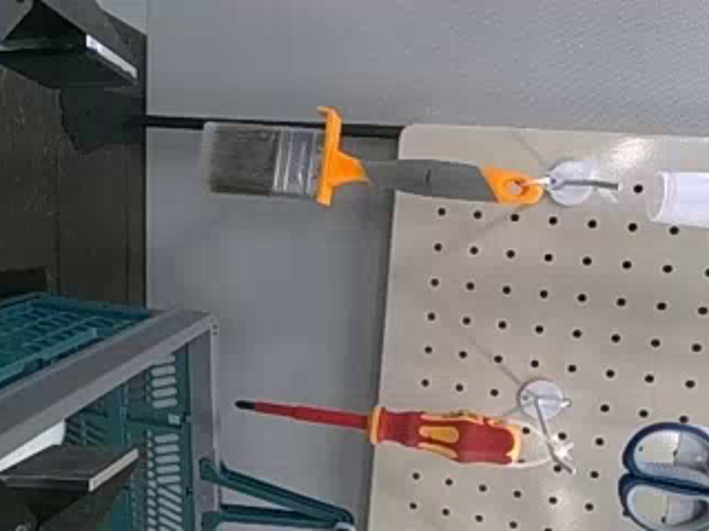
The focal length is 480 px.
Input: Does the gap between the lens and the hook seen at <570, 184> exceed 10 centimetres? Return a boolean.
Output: True
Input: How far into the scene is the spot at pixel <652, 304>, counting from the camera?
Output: Approx. 35.6 centimetres.
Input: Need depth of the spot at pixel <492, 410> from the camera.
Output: Approx. 39.5 centimetres.
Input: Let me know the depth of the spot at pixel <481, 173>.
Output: Approx. 29.5 centimetres.
